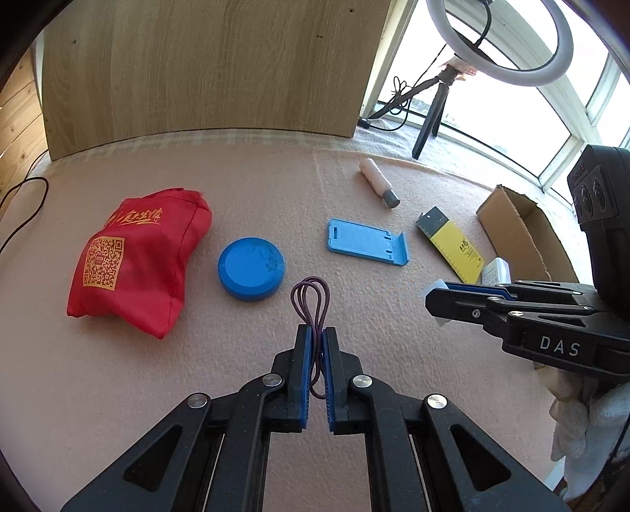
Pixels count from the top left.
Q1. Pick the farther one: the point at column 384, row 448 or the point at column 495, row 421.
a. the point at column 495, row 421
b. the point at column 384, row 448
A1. a

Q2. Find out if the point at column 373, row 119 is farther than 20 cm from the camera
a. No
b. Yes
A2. b

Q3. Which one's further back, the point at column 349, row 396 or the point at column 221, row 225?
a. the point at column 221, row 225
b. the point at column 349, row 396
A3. a

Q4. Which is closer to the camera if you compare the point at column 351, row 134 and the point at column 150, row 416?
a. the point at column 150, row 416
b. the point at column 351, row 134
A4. a

